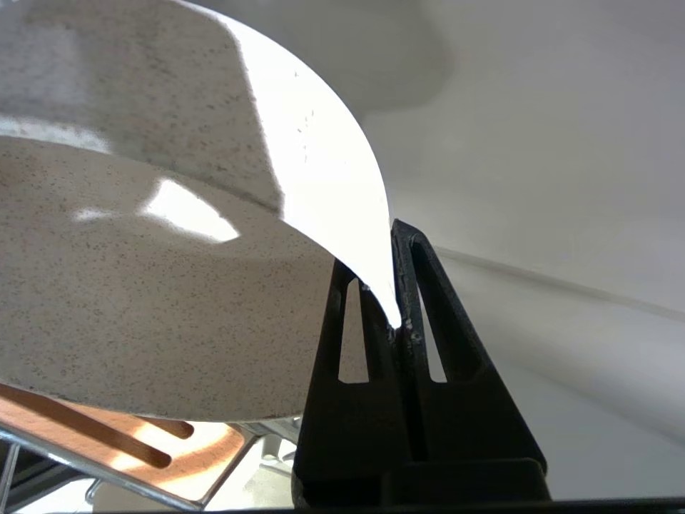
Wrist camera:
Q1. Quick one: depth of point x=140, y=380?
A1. ~16.3 cm

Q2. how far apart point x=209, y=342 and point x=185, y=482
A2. ~10.3 cm

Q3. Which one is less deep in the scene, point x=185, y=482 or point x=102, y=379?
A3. point x=102, y=379

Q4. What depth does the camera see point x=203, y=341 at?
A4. ~17.2 cm

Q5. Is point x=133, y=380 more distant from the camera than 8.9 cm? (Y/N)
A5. Y

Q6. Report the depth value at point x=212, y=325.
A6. ~17.4 cm

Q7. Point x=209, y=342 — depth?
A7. ~17.2 cm

